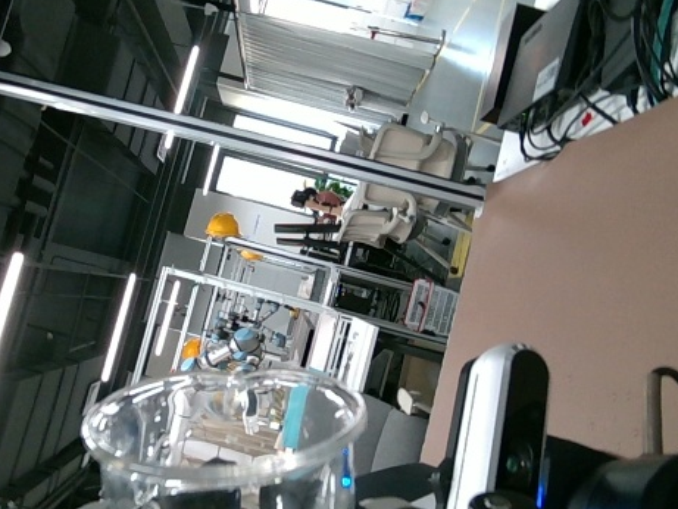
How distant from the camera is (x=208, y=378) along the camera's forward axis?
5.09 inches

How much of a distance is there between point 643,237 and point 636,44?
0.23 metres

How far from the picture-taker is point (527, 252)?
3.098ft

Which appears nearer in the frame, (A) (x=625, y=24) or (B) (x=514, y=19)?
(A) (x=625, y=24)

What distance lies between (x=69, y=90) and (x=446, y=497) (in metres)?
1.16

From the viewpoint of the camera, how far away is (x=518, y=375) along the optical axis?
0.26 meters

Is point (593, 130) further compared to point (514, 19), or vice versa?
point (514, 19)

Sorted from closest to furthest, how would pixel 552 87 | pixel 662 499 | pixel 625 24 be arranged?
pixel 662 499, pixel 625 24, pixel 552 87

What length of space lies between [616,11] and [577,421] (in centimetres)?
54.7

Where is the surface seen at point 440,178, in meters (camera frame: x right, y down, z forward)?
(0.211, -0.160, 1.222)

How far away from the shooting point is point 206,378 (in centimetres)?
12.9

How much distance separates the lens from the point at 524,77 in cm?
105.2

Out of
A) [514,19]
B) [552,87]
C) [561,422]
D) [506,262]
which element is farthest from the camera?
[514,19]

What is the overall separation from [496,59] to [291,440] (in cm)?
124.2

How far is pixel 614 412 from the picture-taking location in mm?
619

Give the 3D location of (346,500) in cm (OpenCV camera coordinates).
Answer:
(0.1, 4.5, 10.4)

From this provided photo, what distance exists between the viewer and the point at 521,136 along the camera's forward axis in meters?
1.05

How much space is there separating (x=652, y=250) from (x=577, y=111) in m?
0.37

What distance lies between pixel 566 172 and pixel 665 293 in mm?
332

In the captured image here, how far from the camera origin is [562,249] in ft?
2.72

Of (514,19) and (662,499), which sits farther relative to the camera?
(514,19)

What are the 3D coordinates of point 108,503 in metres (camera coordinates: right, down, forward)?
(-0.040, 0.044, 0.096)

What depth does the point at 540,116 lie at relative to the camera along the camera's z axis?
3.195 feet
